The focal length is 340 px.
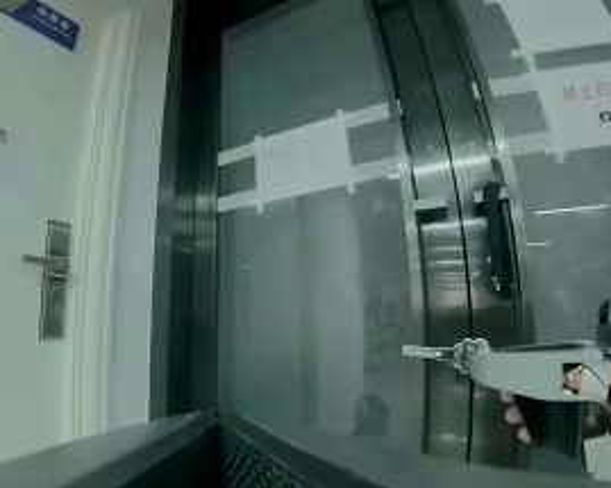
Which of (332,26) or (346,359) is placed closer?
(346,359)

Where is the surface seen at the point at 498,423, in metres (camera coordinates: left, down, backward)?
(-0.486, 0.426, -0.766)

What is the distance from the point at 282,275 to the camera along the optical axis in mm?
1059

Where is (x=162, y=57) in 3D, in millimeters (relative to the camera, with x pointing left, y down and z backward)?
(572, -803, -1254)

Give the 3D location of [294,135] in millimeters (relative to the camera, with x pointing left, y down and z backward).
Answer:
(30, -368, -1135)

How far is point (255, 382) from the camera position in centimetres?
102.6

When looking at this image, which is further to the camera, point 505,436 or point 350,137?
point 350,137

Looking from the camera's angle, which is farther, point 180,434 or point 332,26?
point 332,26

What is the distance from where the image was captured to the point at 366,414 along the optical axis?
2.908 ft

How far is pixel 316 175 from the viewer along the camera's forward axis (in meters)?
1.074

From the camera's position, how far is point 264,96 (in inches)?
47.85

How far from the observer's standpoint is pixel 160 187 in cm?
116.1

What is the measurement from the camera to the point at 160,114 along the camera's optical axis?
1206mm

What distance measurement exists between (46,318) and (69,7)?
1.061 metres

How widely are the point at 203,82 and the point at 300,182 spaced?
68.1 cm

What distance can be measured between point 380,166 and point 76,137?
0.933m

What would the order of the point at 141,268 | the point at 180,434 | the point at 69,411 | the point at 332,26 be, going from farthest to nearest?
the point at 332,26 > the point at 141,268 > the point at 69,411 > the point at 180,434

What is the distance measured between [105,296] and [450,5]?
1399 mm

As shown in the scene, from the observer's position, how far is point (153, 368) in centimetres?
102.2

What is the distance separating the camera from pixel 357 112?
1.057 m

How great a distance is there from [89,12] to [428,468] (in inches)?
58.24

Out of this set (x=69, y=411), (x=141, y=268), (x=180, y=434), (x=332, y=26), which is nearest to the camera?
(x=180, y=434)

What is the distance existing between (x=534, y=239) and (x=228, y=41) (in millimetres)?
1354
